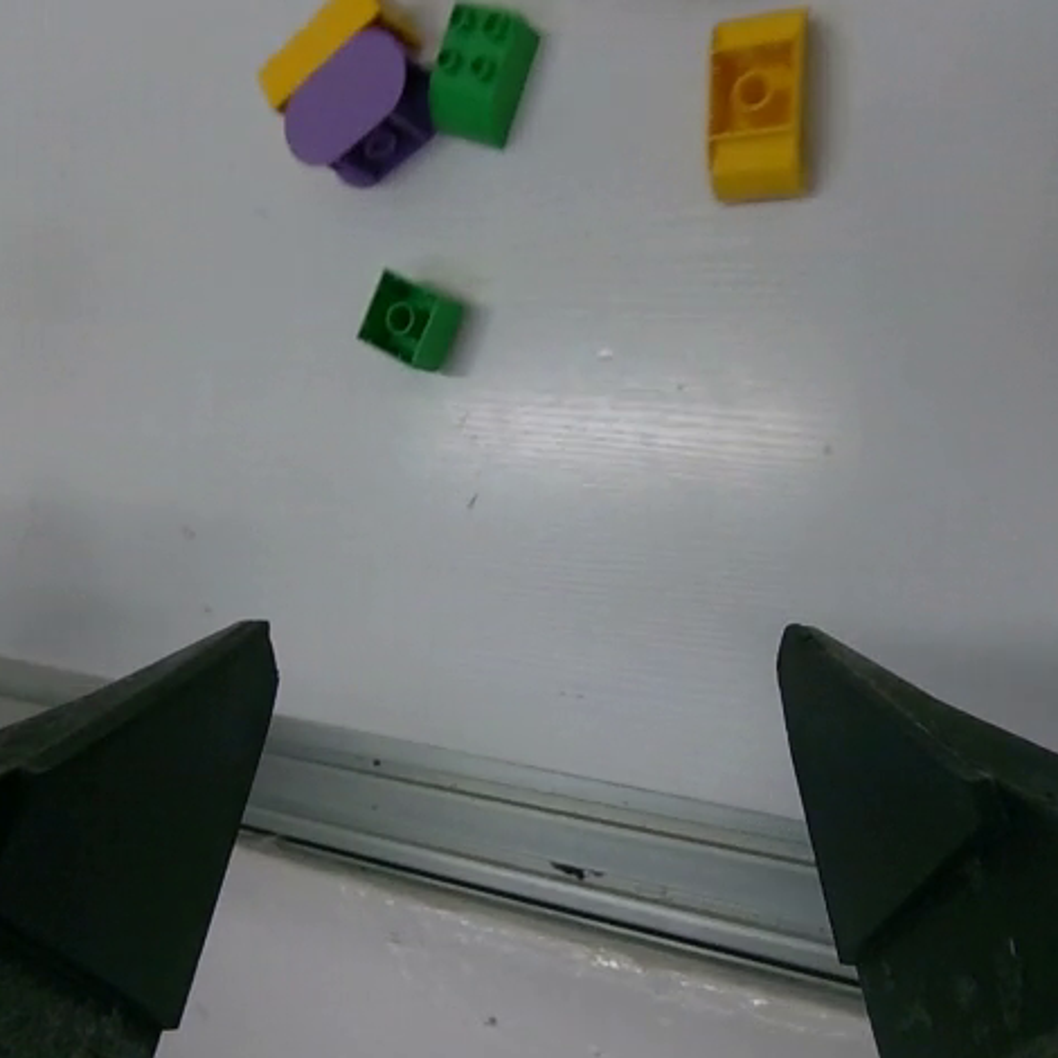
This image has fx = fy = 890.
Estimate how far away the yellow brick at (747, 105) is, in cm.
30.0
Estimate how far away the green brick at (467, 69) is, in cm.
35.8
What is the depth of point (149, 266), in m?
0.443
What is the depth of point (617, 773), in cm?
35.1
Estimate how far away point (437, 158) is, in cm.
37.4
